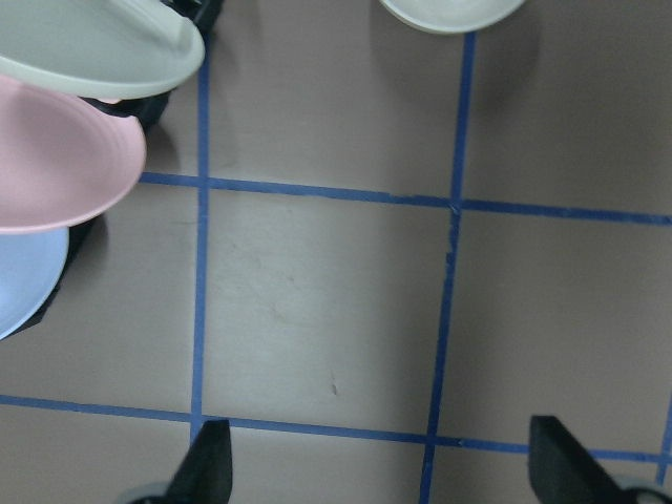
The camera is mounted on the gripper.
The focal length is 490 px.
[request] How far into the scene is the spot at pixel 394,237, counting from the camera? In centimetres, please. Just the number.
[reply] 47.4
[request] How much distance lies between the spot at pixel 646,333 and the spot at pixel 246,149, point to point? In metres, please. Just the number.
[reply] 0.434
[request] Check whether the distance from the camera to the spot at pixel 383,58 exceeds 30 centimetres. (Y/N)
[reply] Y
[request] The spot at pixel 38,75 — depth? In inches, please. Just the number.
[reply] 11.7
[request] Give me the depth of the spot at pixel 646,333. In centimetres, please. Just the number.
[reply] 48.5
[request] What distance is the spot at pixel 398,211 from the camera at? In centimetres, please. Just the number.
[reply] 47.0
